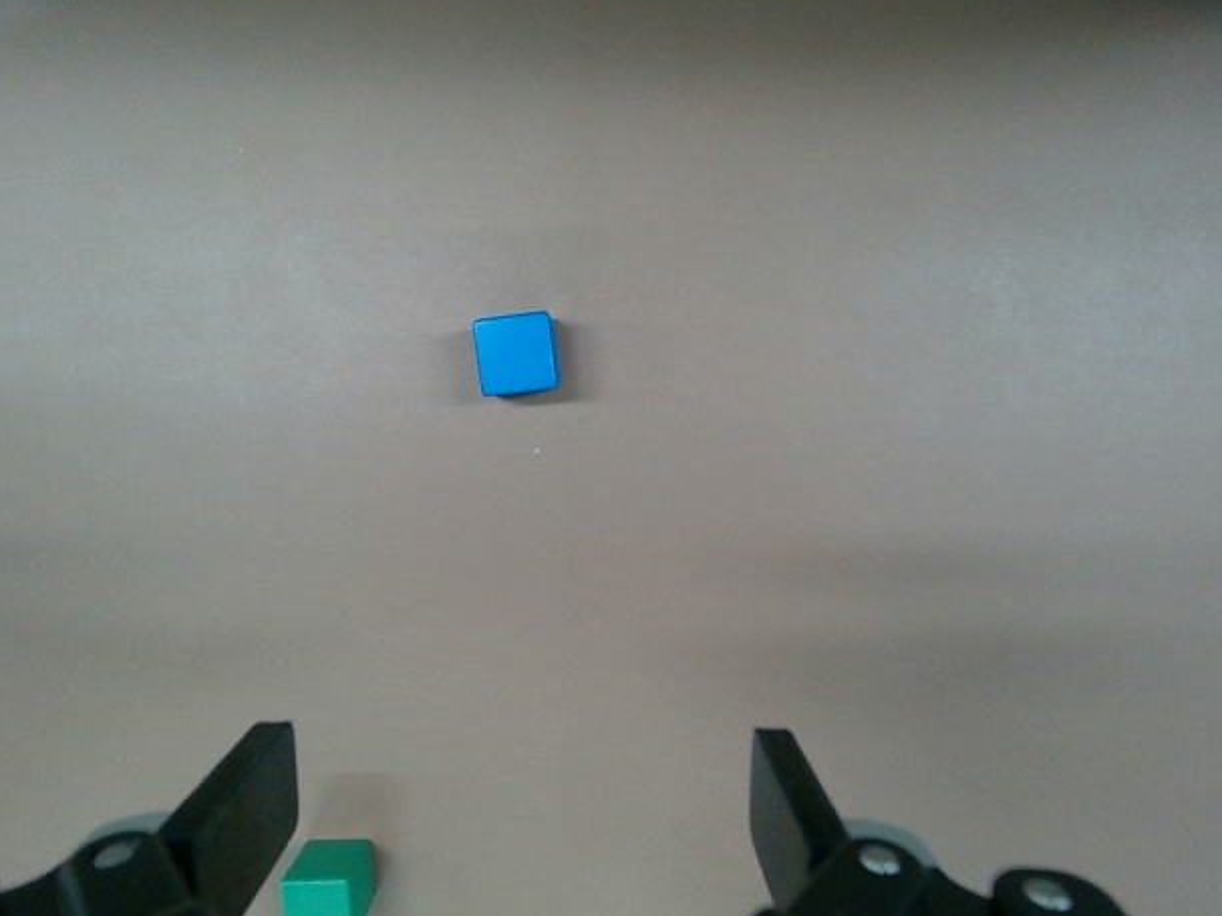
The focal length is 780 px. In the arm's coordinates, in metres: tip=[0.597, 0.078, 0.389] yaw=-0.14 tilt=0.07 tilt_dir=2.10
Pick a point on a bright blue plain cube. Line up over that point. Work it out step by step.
Bright blue plain cube: at (518, 355)
Going straight down, the gripper lands at: (586, 512)
Offset right in the picture ≈ -0.040 m
Offset up in the picture ≈ 0.109 m
Picture right, in the arm's axes = (cos(yaw), sin(yaw)) = (cos(-0.14), sin(-0.14)) = (0.990, -0.140)
Picture up, in the arm's axes = (-sin(yaw), cos(yaw)) = (0.140, 0.990)
Move = offset right · picture right + offset up · picture up = -0.040 · (0.990, -0.140) + 0.109 · (0.140, 0.990) = (-0.024, 0.114) m
Target = tip + move = (0.597, 0.078) + (-0.024, 0.114) = (0.573, 0.192) m
Length of the move = √((-0.024)² + 0.114²) = 0.116 m
Lined up before moving (within 0.02 m)? 0.116 ≥ 0.02, so no
